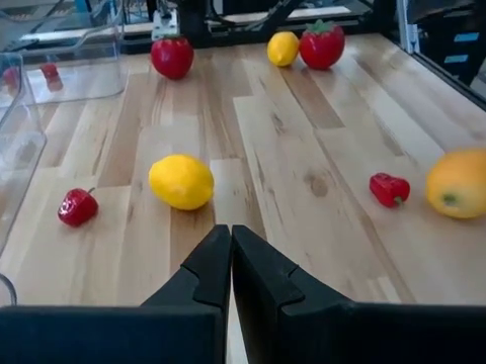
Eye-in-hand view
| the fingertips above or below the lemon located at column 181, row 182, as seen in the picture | below |
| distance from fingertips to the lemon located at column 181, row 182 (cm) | 19.5 |
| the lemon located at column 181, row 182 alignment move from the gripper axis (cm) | 3.0 left / 4.5 down |
